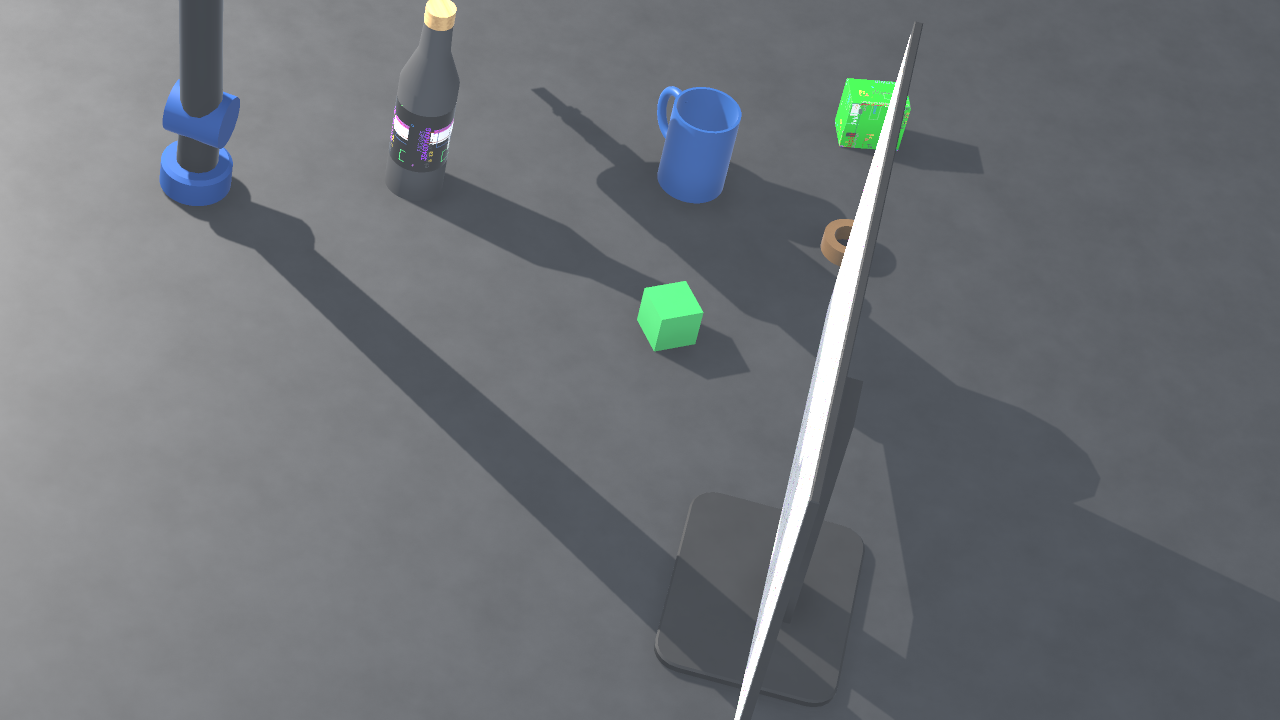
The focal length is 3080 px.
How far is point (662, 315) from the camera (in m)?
3.013
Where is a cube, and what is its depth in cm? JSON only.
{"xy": [670, 316], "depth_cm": 301.4}
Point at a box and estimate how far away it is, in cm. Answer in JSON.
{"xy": [865, 113], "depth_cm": 326.8}
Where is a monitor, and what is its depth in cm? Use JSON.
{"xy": [747, 529], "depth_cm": 288.5}
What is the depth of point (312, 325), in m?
2.986
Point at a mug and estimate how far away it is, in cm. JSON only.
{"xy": [696, 142], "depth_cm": 314.1}
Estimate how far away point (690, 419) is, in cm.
298.4
